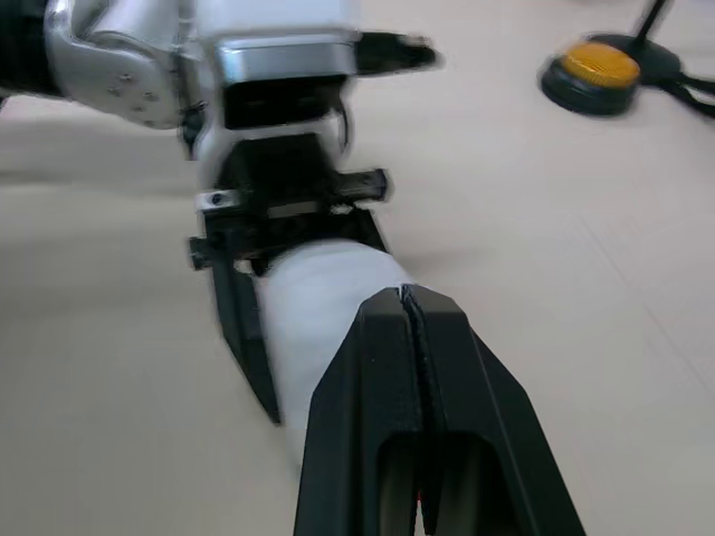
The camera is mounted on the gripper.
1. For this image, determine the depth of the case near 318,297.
12.1 cm, roughly.
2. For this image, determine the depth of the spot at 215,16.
11.5 cm, roughly.
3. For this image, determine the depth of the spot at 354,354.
6.7 cm, roughly.
